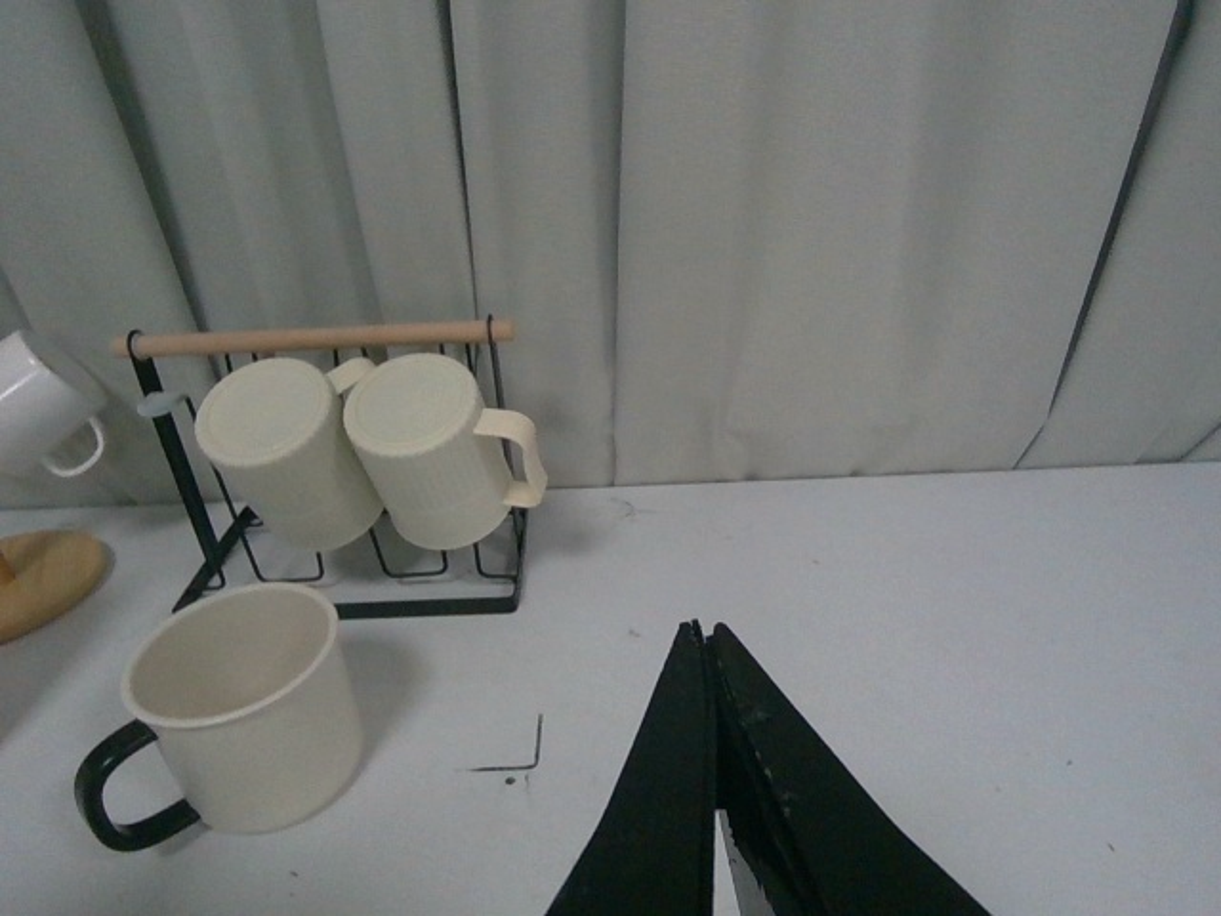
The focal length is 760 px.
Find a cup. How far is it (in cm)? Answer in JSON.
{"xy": [222, 726], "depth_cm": 32.0}
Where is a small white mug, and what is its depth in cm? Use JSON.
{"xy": [426, 437], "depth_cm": 40.4}
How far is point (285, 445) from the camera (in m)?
0.40
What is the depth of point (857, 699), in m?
0.44
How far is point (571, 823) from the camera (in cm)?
37.1
